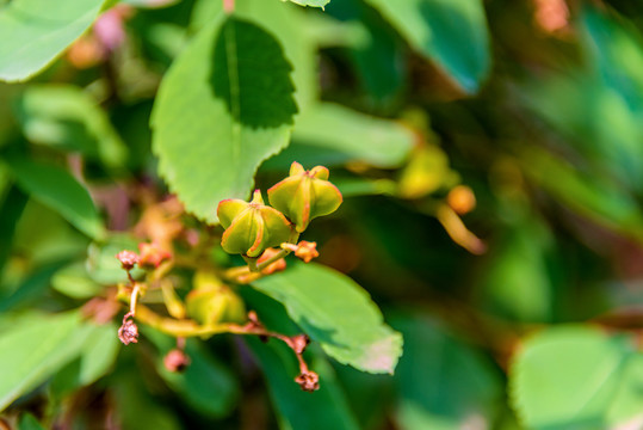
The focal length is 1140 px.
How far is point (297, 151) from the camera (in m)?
0.161
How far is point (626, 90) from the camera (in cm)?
17.7
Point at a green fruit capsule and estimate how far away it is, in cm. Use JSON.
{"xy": [252, 226], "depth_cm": 11.2}
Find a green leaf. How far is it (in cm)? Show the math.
Pixel: (221, 114)
Opposite edges: (190, 209), (252, 23)
Size in pixels = sqrt((252 - 190)**2 + (209 - 23)**2) = 196 px
Physical size ~ 2.3 cm
Distance from the camera = focal length * physical size / size in pixels = 1140 * 2.3 / 196 = 13.4 cm
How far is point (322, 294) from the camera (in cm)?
13.4
